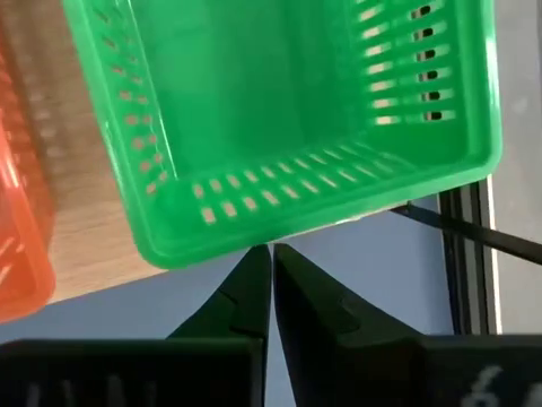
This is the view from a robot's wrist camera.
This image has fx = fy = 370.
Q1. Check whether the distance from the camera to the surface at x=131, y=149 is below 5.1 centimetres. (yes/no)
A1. No

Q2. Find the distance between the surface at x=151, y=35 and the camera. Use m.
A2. Somewhere near 0.148 metres.

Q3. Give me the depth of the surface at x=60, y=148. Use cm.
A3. Roughly 14.8 centimetres.

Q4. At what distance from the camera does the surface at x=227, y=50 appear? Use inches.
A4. I'd estimate 6.2 inches.

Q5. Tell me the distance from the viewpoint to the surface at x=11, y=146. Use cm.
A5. Approximately 10.2 centimetres.

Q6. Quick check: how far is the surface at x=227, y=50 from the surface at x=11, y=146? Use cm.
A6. Roughly 9.4 centimetres in a straight line.

